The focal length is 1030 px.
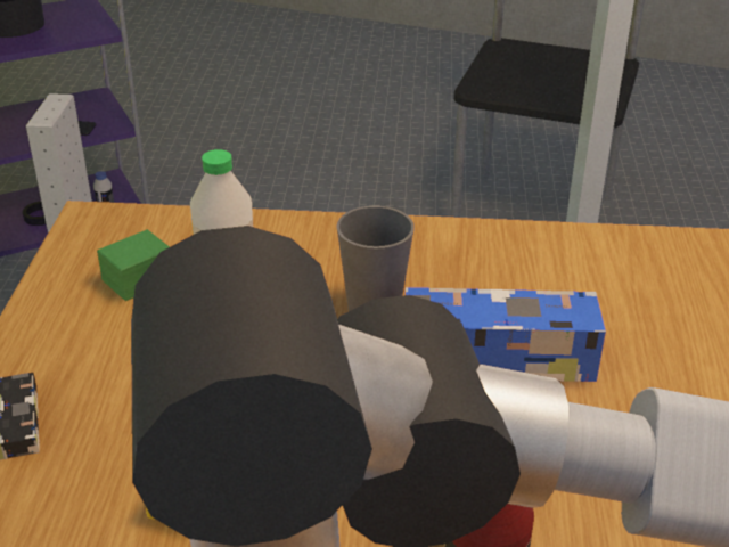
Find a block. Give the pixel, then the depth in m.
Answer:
(129, 261), 1.141 m

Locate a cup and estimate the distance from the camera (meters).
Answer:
(374,262), 1.057 meters

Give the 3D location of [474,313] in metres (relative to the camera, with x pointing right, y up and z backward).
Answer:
(0.110, -0.041, -1.031)

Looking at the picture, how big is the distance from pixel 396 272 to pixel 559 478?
590 millimetres

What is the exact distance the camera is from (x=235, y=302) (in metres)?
0.37

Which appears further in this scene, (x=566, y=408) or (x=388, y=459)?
(x=566, y=408)

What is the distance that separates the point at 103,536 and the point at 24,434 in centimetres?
13.7

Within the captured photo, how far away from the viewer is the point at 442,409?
45.3 centimetres

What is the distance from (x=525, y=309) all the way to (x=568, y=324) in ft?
0.15

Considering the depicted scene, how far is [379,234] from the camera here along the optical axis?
1.12 metres

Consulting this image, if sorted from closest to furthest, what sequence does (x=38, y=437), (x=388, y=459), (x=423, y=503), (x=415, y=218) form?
(x=388, y=459)
(x=423, y=503)
(x=38, y=437)
(x=415, y=218)

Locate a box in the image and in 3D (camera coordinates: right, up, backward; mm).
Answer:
(2,418), at (-341, -137, -971)

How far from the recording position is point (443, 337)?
501 millimetres

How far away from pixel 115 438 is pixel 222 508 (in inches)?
25.17

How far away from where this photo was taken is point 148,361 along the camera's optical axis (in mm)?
371

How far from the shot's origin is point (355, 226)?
1.11 m

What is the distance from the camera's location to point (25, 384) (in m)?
1.01

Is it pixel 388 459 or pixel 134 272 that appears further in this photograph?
pixel 134 272

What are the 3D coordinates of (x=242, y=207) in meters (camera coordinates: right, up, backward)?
(-0.128, 0.068, -1.074)

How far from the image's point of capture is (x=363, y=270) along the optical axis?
1.07 meters
